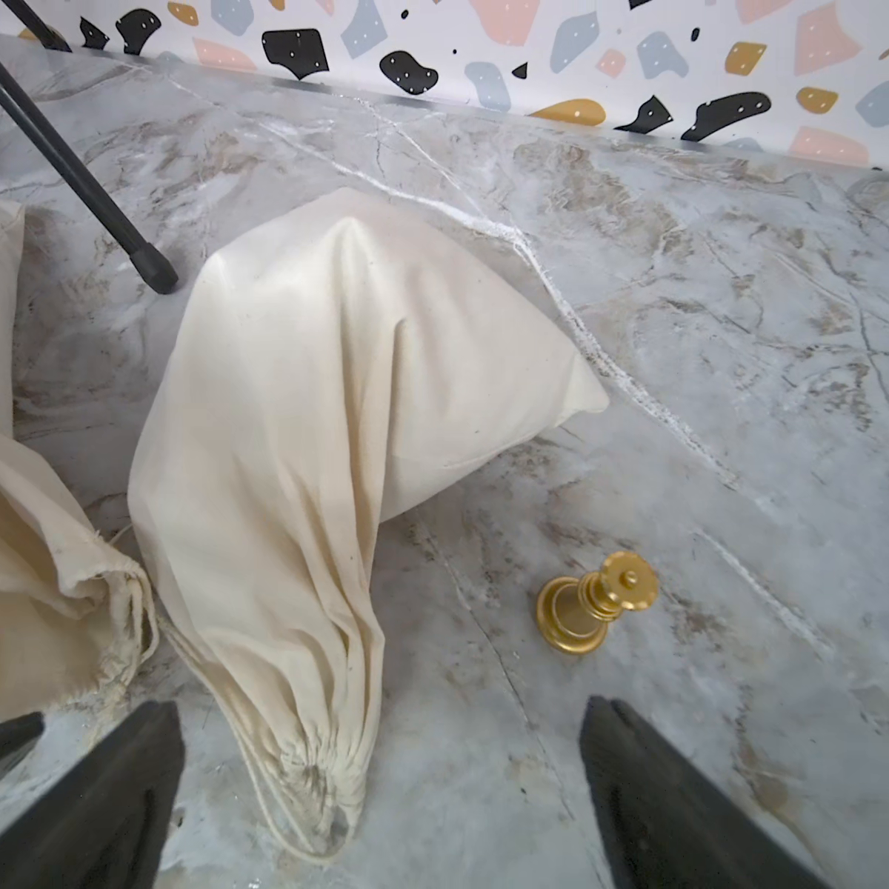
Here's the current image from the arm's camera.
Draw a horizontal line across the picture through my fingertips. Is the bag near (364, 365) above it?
Yes.

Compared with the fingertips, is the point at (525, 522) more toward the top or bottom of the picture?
The point at (525, 522) is closer to the top edge than the fingertips.

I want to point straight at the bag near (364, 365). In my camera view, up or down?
Nudge it up.

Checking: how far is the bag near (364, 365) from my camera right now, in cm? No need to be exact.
I'd estimate 17 centimetres.

